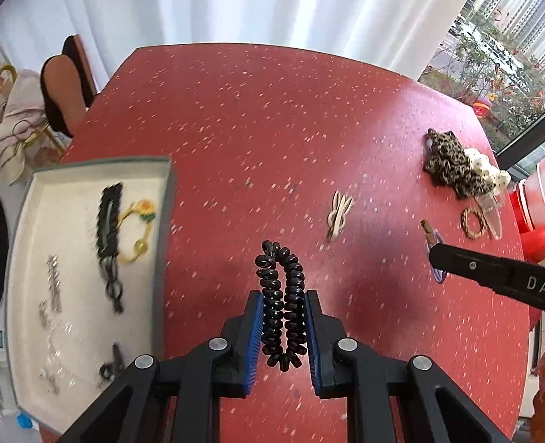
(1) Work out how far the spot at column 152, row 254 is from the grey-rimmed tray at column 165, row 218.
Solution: Around 3.7 cm
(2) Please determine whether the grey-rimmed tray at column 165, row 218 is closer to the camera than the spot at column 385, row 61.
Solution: Yes
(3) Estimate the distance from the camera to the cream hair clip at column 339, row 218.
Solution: Around 23.9 cm
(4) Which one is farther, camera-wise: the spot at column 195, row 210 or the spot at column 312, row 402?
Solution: The spot at column 195, row 210
